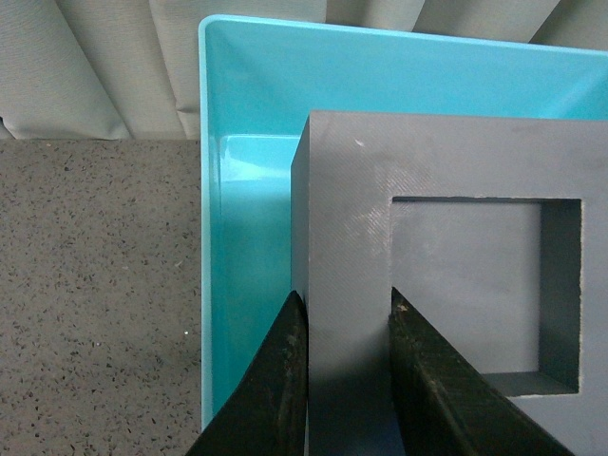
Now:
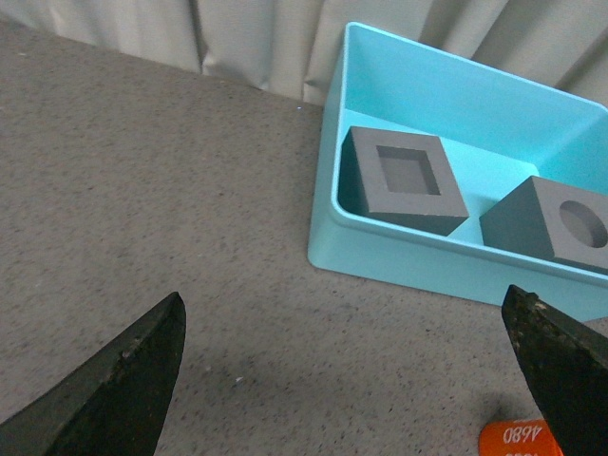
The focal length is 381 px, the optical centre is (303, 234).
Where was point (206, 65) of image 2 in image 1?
[11, 129]
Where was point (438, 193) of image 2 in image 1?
hidden
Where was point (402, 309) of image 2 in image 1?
out of view
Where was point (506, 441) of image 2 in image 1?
out of view
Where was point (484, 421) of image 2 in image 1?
out of view
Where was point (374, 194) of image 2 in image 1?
hidden
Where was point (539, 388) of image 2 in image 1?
on the gripper
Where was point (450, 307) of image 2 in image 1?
hidden
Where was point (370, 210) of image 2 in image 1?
hidden
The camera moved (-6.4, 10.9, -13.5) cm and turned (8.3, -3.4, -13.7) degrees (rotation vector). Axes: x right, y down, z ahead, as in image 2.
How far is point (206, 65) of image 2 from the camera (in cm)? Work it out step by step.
In image 1: (11, 129)
Lens distortion: small
With the camera's turn undone = (11, 129) rotated by (-8.3, 3.4, 13.7) degrees = (79, 131)
Parallax in x = 79 - 206 = -127 px
Pixels from centre = 79 - 303 = -224 px
Depth = (focal length × move right - pixels from centre × move ahead) / parallax = (381 × (-6.4) - (-224) × (-13.5)) / (-127) = (-2438.4 - 3024) / (-127) = -5462.4 / (-127) = 43.0 cm
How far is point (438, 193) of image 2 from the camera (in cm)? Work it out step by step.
In image 1: hidden, so can't triangulate
Depth by eye ≈ 31.6 cm
